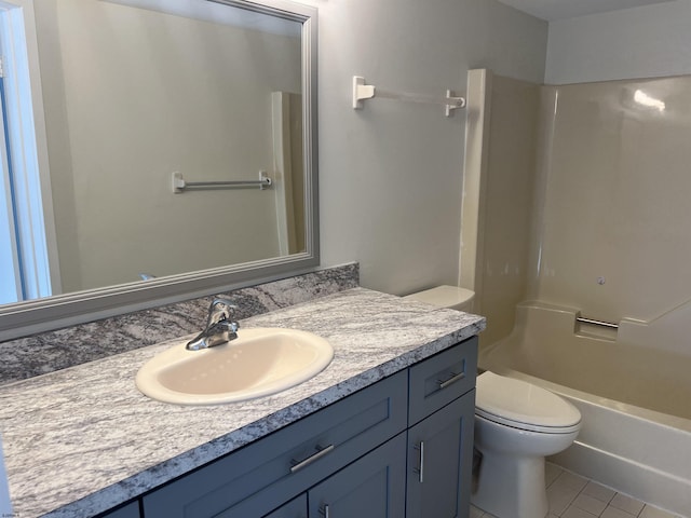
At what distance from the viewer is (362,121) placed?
6.22ft

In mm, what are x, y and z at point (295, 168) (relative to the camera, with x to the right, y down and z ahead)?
(-167, -299, 1696)

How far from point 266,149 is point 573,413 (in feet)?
4.65

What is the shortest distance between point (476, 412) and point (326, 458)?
88cm

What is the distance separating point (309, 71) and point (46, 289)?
3.33 ft

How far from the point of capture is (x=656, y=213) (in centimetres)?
262

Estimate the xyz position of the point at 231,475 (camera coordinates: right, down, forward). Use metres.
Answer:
(-0.21, 0.41, 0.96)

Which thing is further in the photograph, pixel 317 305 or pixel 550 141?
pixel 550 141

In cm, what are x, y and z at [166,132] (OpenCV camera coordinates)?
(-48, -34, 136)

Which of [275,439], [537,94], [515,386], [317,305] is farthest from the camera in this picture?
[537,94]

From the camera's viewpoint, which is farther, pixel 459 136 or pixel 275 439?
pixel 459 136

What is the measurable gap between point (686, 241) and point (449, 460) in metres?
1.82

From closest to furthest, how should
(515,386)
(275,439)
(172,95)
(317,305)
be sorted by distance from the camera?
(275,439)
(172,95)
(317,305)
(515,386)

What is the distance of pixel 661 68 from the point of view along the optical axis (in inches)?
100.0

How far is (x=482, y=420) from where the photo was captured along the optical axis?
1853mm

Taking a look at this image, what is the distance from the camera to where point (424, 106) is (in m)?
2.16

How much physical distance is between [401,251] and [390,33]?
861 mm

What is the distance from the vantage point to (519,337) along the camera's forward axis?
2.98 m

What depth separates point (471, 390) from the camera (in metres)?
1.62

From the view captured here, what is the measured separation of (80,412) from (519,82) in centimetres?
254

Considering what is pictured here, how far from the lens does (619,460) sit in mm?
2078

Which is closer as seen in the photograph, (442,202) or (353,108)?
(353,108)

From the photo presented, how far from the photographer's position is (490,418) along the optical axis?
1.83m
